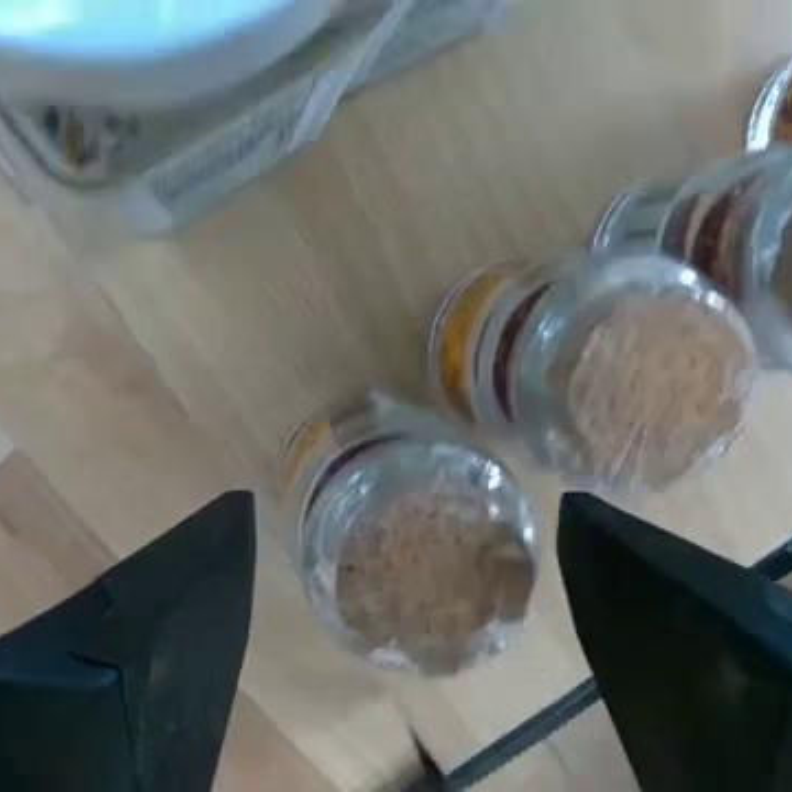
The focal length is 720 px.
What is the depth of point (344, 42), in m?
0.077
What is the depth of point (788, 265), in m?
0.107
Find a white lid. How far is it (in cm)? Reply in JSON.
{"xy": [122, 53], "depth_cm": 4.5}
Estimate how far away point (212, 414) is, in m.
0.157
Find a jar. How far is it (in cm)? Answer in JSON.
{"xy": [601, 342], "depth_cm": 10.7}
